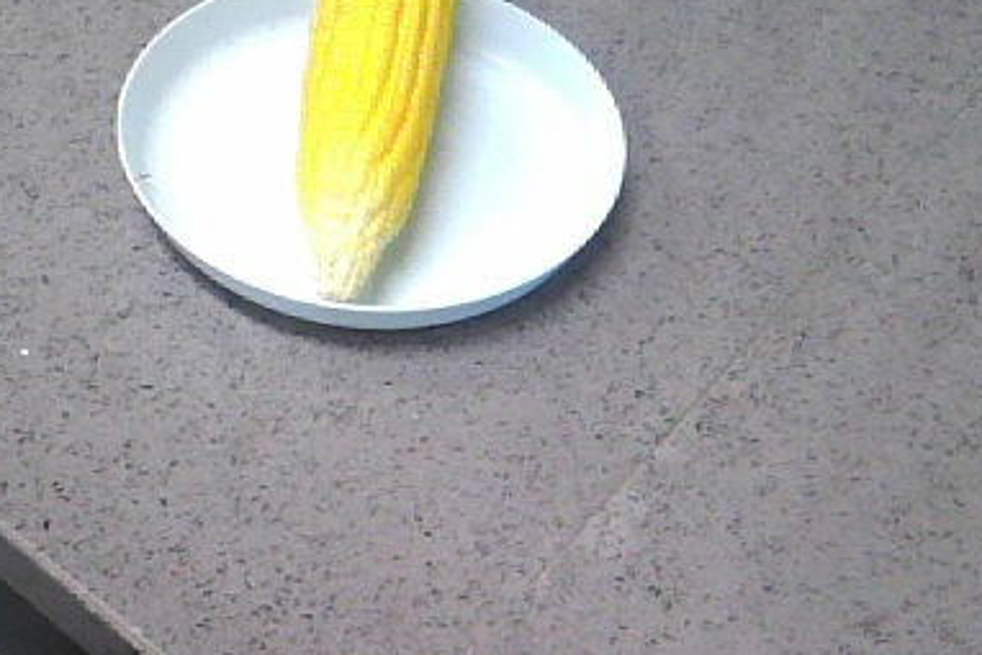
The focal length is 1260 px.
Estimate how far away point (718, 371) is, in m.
0.43
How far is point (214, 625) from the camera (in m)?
0.36
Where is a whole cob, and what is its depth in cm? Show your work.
Pixel: (379, 80)
Opposite edges: (301, 79), (440, 103)
Apparent size = sqrt((440 - 301)^2 + (103 - 79)^2) = 141 px
Actual size: about 4.9 cm
Depth = focal length * actual size / apparent size = 1260 * 4.9 / 141 = 43.8 cm
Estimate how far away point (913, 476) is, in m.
0.41
